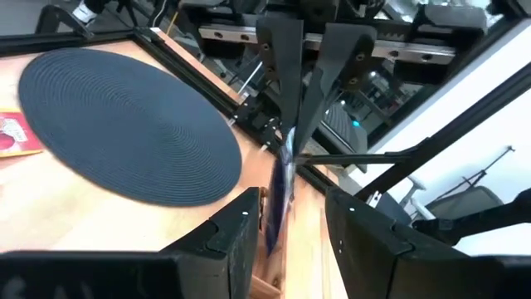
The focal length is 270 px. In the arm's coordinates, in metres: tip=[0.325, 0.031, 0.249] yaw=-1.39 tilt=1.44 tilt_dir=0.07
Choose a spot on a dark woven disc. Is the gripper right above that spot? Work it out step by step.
Dark woven disc: pixel (126, 124)
Where the gripper would land: below the picture
Error right in the picture ≈ -0.121 m
Error up in the picture ≈ 0.315 m
Picture right, in the arm's axes = (cos(yaw), sin(yaw)) = (cos(-1.39), sin(-1.39)) = (0.180, -0.984)
Picture up, in the arm's axes = (-sin(yaw), cos(yaw)) = (0.984, 0.180)
Move = error right × picture right + error up × picture up = -0.121 × (0.180, -0.984) + 0.315 × (0.984, 0.180) = (0.288, 0.176) m
Goal = tip + move = (0.325, 0.031) + (0.288, 0.176) = (0.613, 0.207) m
Length of the move = √(0.288² + 0.176²) = 0.338 m
Lined up (within 0.02 m)? 0.338 ≥ 0.02, so no
